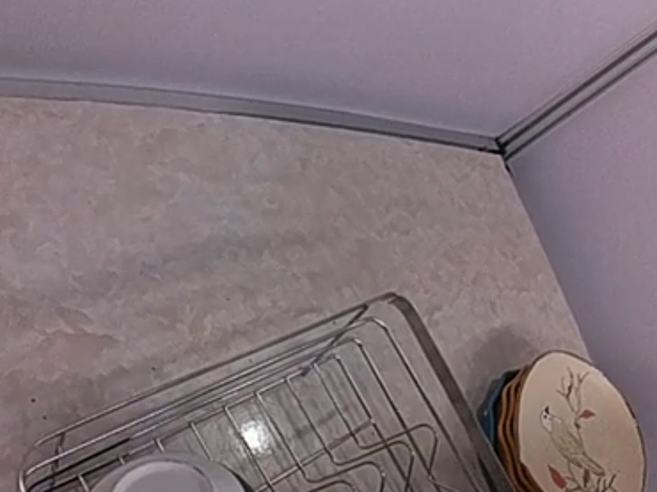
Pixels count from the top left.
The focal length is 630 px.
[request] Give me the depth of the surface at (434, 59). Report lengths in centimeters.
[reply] 70.9 cm.
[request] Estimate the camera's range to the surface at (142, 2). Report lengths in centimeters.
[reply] 48.3 cm.
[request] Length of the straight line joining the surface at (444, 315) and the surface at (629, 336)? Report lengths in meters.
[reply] 0.363 m.
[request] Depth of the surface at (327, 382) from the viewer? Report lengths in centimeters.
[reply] 52.4 cm.
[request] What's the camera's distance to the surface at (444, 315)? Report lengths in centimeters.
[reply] 65.9 cm.
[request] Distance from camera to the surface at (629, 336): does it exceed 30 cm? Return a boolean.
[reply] True
